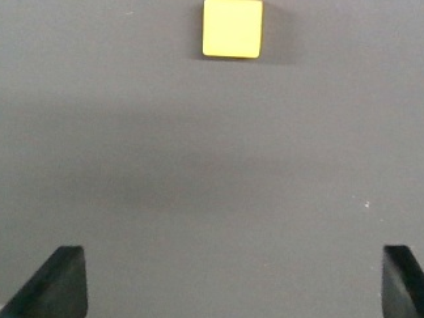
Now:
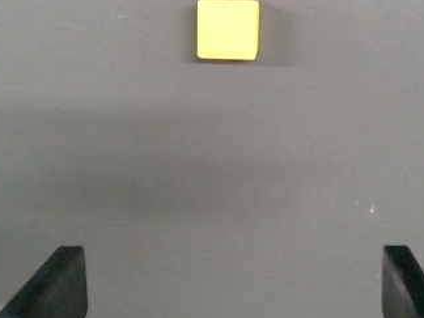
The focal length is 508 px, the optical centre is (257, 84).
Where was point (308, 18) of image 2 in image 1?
[309, 19]
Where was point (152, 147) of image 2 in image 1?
[156, 140]
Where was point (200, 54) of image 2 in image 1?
[206, 51]
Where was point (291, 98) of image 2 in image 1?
[291, 96]
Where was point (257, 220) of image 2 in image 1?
[256, 213]
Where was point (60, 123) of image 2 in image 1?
[67, 116]
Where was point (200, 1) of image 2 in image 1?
[207, 0]
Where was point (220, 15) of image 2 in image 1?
[225, 13]
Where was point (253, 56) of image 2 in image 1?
[256, 54]
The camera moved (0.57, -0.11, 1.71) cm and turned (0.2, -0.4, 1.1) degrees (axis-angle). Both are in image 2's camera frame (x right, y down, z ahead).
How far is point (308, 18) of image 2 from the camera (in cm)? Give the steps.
In image 1: (309, 19)
Lens distortion: small
Corrected for the turn = (309, 19) rotated by (-0.2, 0.4, -1.1) degrees = (311, 20)
Shift in x = 311 − 308 = 3 px, too small to triangulate
Depth ≈ 47.5 cm
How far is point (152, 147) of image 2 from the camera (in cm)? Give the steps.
In image 1: (156, 140)
Lens distortion: small
Corrected for the turn = (156, 140) rotated by (-0.2, 0.4, -1.1) degrees = (161, 144)
Shift in x = 161 − 152 = 9 px, too small to triangulate
Depth ≈ 50.2 cm
